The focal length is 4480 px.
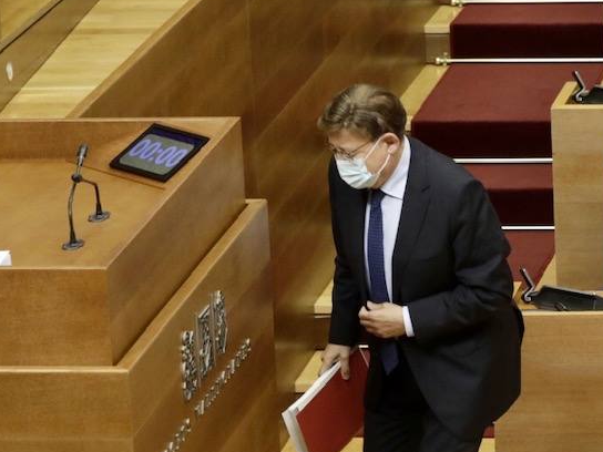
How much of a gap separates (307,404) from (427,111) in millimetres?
4902

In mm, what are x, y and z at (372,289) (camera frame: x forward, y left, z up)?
(7042, -112, -100)

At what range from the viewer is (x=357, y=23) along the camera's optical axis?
11.4 meters

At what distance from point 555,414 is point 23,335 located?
351cm

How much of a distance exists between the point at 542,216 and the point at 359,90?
4.55 metres

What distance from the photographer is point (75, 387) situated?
17.2 feet

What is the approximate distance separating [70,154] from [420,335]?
79 cm

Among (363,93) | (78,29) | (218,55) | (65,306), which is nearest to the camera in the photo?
(65,306)

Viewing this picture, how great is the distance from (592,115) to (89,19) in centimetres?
184

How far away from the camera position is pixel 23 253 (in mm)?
5505

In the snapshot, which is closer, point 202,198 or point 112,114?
point 202,198

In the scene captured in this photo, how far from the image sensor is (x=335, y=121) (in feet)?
22.0

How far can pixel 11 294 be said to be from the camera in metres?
5.27

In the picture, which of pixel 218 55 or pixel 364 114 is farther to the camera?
pixel 218 55

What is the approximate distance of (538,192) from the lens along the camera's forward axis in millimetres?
11168

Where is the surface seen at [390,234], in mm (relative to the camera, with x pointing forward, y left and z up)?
(6960, -139, -13)

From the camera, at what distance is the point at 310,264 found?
1070cm

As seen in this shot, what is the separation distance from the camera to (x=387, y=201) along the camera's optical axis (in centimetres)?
693

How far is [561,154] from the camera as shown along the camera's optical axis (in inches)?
383

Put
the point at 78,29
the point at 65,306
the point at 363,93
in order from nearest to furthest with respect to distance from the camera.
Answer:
the point at 65,306 < the point at 363,93 < the point at 78,29

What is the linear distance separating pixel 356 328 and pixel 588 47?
5.29 metres

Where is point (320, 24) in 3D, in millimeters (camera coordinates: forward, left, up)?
(10696, -46, 480)

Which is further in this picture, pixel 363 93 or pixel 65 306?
pixel 363 93
